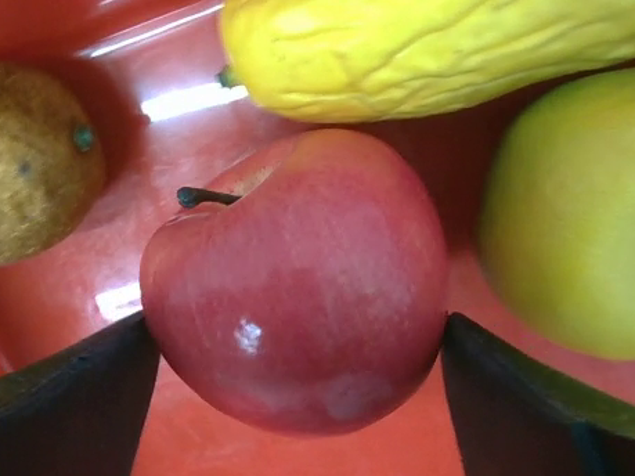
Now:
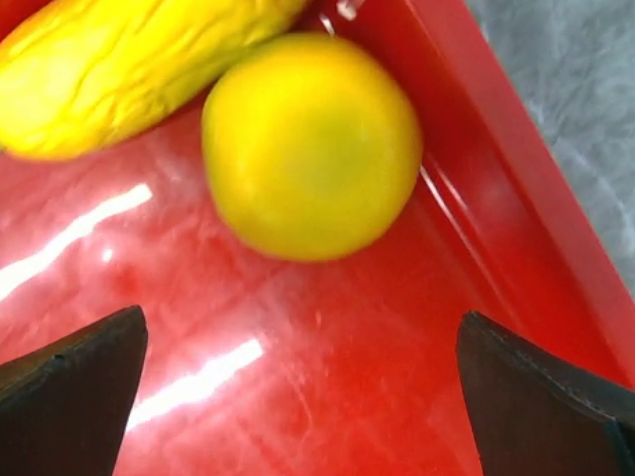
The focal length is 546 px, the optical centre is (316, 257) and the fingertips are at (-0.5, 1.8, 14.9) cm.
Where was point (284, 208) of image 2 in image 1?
[607, 311]
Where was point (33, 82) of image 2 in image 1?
[333, 30]
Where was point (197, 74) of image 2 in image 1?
[527, 75]
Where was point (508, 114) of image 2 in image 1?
out of view
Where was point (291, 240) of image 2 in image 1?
[584, 338]
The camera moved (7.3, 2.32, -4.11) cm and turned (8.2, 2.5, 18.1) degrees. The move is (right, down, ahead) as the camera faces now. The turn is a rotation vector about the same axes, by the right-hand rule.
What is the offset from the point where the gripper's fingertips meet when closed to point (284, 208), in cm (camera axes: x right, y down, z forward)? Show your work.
Same point in image 1: (607, 311)
Lens distortion: small
Corrected for the turn = (607, 311) rotated by (-8.2, -2.5, -18.1) degrees = (595, 298)
Shift in x = 595 - 284 = 311 px
Pixels from centre = 595 - 316 = 279 px
Depth = (focal length · move right - pixels from centre · move ahead) / shift = (546 · 7.3 - 279 · (-4.11)) / 311 = (3985.8 - (-1146.69)) / 311 = 5132.49 / 311 = 16.5 cm
Right of the camera = (x - centre x) · depth / focal length = (284 - 316) · 16.5 / 546 = -1.0 cm
Down from the camera = (y - centre y) · depth / focal length = (208 - 257) · 16.5 / 546 = -1.5 cm
From the fingertips = (right, down, depth) - fingertips = (-1.0, -1.5, 16.5) - (-0.5, 1.8, 14.9) = (-0.5, -3.3, 1.6) cm
Is that point where the fingertips would close? no
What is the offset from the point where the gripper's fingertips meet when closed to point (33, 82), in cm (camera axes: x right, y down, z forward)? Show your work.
Same point in image 1: (333, 30)
Lens distortion: small
Corrected for the turn = (333, 30) rotated by (-8.2, -2.5, -18.1) degrees = (253, 125)
Shift in x = 253 - 33 = 220 px
Pixels from centre = 253 - 316 = -63 px
Depth = (focal length · move right - pixels from centre · move ahead) / shift = (546 · 7.3 - (-63) · (-4.11)) / 220 = (3985.8 - 258.93) / 220 = 3726.87 / 220 = 16.9 cm
Right of the camera = (x - centre x) · depth / focal length = (33 - 316) · 16.9 / 546 = -8.8 cm
Down from the camera = (y - centre y) · depth / focal length = (82 - 257) · 16.9 / 546 = -5.4 cm
From the fingertips = (right, down, depth) - fingertips = (-8.8, -5.4, 16.9) - (-0.5, 1.8, 14.9) = (-8.3, -7.2, 2.0) cm
Is that point where the fingertips would close? no
